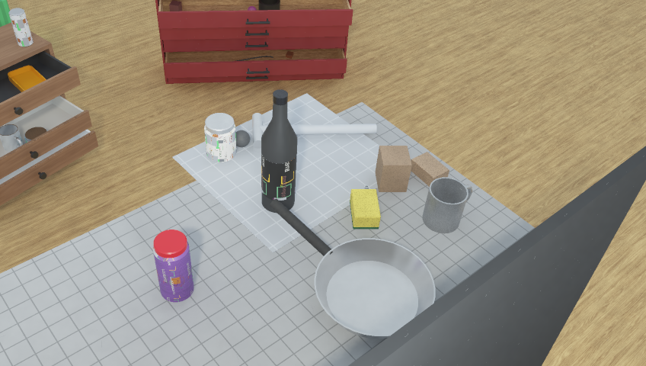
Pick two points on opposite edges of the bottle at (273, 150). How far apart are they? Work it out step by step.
Real size ≈ 7.3 cm
Endpoints: (261, 150), (296, 150)
Size in the image = 296 - 261 = 35 px
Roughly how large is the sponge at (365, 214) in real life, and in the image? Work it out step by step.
Real size ≈ 9.4 cm
Endpoints: (365, 189), (365, 229)
Size in the image = 229 - 189 = 40 px
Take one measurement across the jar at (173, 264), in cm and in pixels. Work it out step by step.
Real size ≈ 6.2 cm
Endpoints: (156, 267), (190, 263)
Size in the image = √((190 - 156)² + (267 - 263)²) = 34 px
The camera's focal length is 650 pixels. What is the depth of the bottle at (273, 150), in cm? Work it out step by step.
Depth = focal length · real size / size in the image = 650 · 7.3 / 35 = 135.6 cm
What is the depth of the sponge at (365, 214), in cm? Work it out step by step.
Depth = focal length · real size / size in the image = 650 · 9.4 / 40 = 152.8 cm
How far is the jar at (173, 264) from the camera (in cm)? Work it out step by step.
Depth = focal length · real size / size in the image = 650 · 6.2 / 34 = 118.5 cm
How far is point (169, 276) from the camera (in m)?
1.202
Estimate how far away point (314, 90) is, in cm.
315.3
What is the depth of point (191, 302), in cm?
126.8
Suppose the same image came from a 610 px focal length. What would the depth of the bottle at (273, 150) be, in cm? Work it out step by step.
Depth = focal length · real size / size in the image = 610 · 7.3 / 35 = 127.2 cm
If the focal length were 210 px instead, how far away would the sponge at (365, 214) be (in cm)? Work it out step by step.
Depth = focal length · real size / size in the image = 210 · 9.4 / 40 = 49.4 cm
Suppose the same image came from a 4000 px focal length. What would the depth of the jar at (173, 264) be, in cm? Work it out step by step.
Depth = focal length · real size / size in the image = 4000 · 6.2 / 34 = 729.4 cm
